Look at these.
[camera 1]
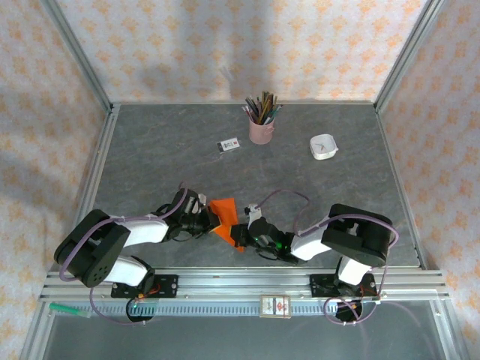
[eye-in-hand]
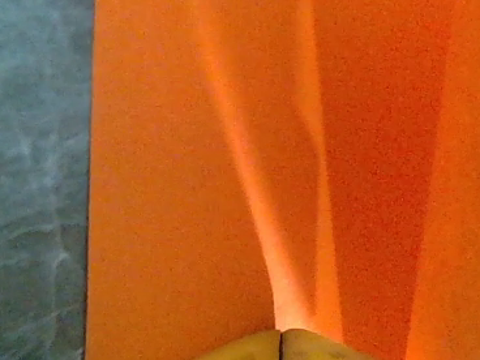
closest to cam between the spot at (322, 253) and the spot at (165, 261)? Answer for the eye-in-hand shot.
The spot at (165, 261).

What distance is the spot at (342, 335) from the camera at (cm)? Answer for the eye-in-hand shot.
About 10.2 cm.

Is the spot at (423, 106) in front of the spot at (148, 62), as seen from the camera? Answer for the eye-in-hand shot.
No.

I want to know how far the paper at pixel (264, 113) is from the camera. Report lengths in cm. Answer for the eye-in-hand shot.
About 7.5 cm.

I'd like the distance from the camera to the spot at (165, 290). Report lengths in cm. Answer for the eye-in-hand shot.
About 7.3 cm.

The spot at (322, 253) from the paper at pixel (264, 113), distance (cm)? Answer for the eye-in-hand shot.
About 3.1 cm.

